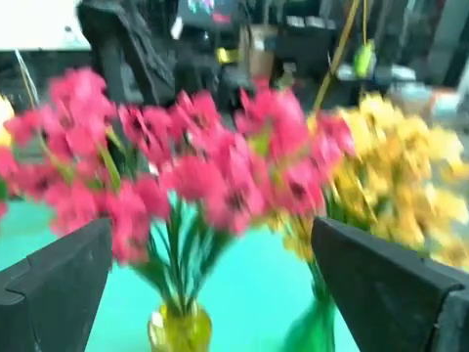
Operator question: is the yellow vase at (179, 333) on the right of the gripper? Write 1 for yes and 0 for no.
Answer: 0
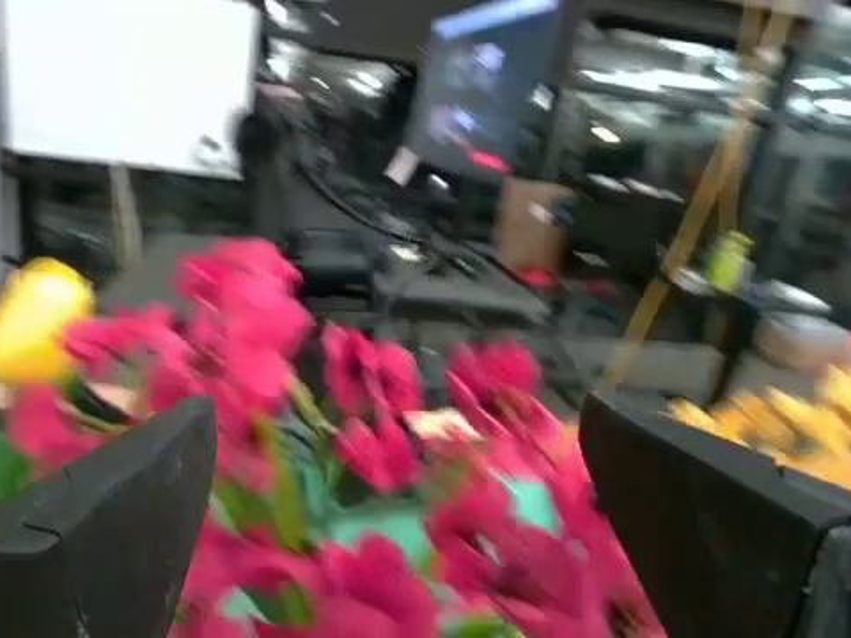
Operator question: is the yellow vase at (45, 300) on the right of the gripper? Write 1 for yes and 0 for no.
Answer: 0
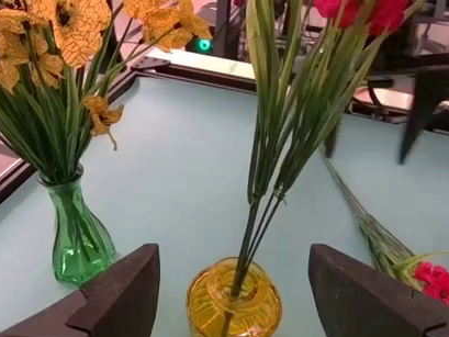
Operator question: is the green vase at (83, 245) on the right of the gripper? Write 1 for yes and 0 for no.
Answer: 0
